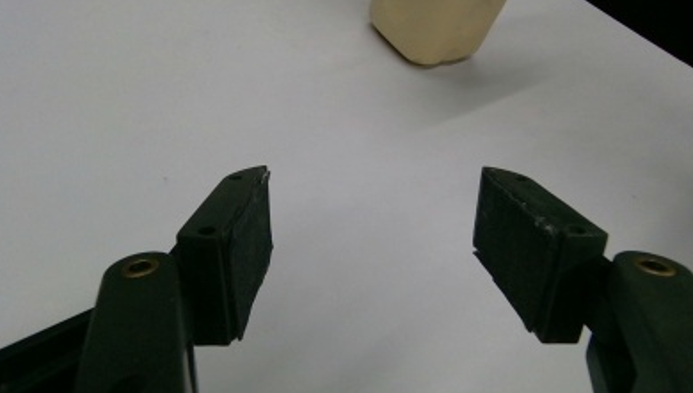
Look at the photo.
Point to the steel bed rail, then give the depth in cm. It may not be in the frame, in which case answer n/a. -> n/a
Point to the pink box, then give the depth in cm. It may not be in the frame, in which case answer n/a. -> n/a
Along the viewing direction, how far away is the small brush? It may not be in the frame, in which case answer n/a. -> n/a
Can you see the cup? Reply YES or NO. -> YES.
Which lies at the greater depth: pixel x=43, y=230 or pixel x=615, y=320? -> Probably pixel x=43, y=230.
